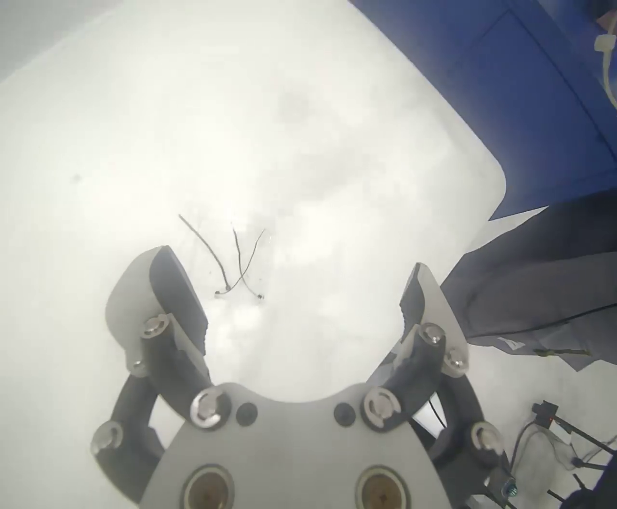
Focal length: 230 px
Q: Depth estimate for the spot at (x=94, y=106), please.
A) 15.9 cm
B) 25.9 cm
A: B)
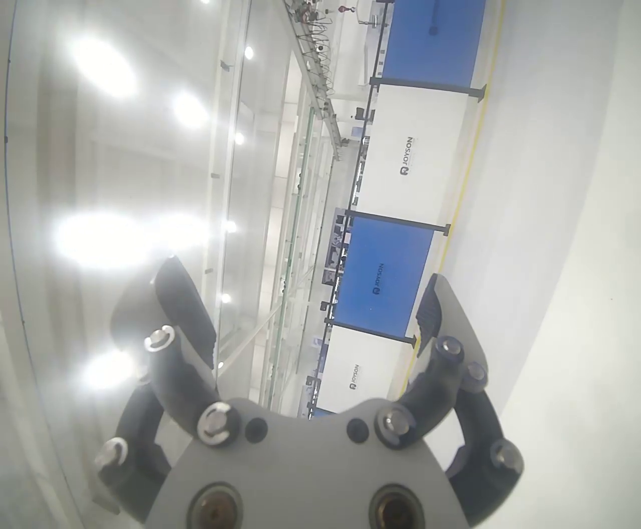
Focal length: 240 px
Q: Depth estimate for the spot at (x=114, y=68), please.
A) 284.0 cm
B) 158.6 cm
A: A)
